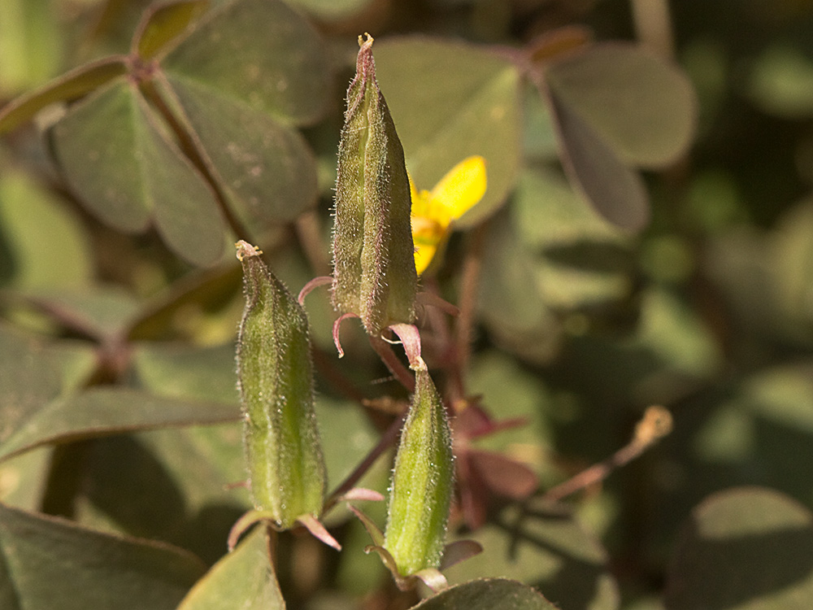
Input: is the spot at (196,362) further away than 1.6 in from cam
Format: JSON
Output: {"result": true}
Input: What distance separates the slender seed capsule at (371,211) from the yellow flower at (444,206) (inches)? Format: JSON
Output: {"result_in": 0.5}
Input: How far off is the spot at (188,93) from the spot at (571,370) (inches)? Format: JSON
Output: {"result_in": 1.4}
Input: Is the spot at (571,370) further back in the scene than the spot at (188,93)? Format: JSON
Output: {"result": true}
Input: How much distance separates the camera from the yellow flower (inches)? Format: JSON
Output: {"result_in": 2.6}
